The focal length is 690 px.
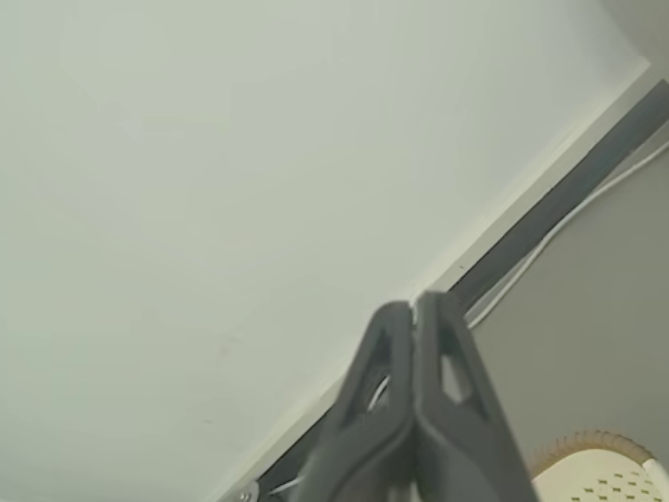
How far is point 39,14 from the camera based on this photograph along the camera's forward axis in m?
0.604

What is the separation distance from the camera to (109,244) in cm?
75.0

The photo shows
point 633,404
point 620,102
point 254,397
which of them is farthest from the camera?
point 254,397

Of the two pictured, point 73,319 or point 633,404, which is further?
point 73,319

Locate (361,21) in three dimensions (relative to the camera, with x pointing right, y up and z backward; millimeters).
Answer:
(23, 210, -633)

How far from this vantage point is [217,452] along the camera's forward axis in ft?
3.208

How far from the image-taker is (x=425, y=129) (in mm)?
708

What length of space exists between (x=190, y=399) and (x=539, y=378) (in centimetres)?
45.0

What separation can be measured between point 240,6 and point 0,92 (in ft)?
0.743

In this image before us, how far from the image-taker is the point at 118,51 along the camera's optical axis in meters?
0.628

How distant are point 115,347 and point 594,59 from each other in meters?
0.624

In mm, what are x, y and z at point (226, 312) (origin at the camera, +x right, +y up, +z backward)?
(-126, -71, -825)

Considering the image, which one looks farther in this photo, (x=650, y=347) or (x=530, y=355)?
(x=530, y=355)

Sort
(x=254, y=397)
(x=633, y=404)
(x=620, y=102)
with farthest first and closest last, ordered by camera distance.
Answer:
(x=254, y=397)
(x=620, y=102)
(x=633, y=404)

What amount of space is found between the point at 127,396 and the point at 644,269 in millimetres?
631

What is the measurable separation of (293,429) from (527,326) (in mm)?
373

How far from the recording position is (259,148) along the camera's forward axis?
0.702 metres

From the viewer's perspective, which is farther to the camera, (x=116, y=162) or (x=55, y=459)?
(x=55, y=459)

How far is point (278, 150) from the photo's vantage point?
2.309ft

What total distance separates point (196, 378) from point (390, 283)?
0.274 meters

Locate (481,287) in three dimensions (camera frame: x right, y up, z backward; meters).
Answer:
(0.177, -0.044, -0.830)

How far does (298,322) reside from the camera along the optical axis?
0.850m

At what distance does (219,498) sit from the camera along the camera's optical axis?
41.00 inches
